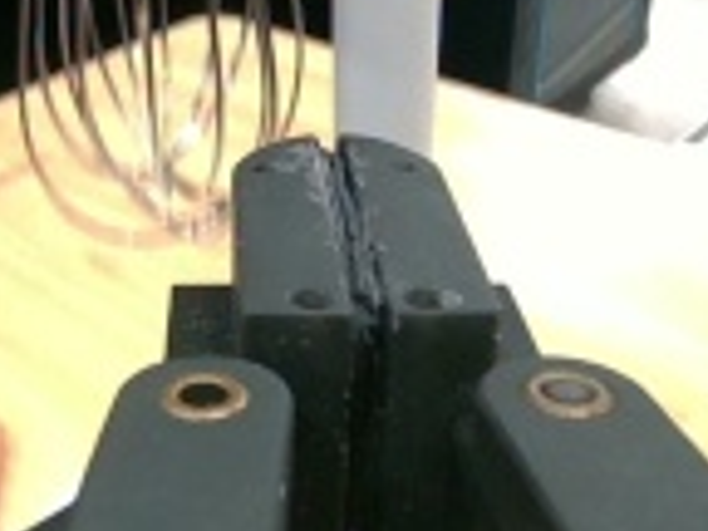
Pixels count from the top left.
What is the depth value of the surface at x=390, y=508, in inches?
3.4 inches.

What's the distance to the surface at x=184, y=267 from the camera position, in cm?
44.7 centimetres.

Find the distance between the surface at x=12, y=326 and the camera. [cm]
41.1 centimetres.

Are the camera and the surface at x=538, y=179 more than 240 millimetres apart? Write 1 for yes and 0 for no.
1

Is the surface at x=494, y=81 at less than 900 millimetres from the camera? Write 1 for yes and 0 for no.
0

